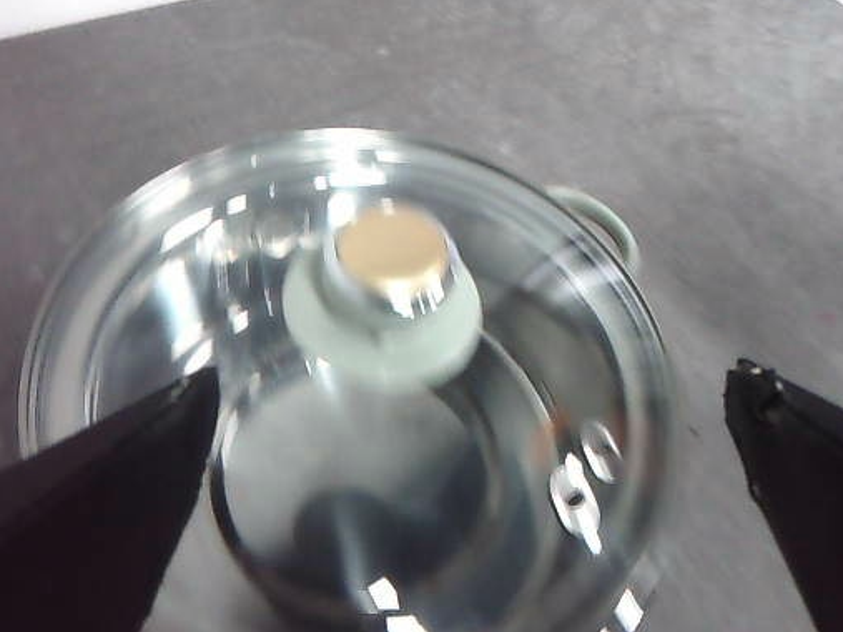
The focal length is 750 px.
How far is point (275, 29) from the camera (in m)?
0.663
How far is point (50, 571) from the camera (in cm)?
8.6
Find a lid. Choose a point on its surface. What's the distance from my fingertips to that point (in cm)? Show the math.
Where the fingertips would meet: pixel (475, 387), depth: about 13.3 cm
Lid: pixel (439, 459), depth: about 41.0 cm
Forward = object depth - fingertip depth = 41.0 - 13.3 = 27.7 cm
Right of the fingertips: about -2.0 cm
Down from the fingertips: about 9.5 cm
Straight-line distance = sqrt(forward^2 + right^2 + down^2) = sqrt(27.7^2 + (-2.0)^2 + 9.5^2) = 29.4 cm
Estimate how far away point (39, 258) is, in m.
0.461
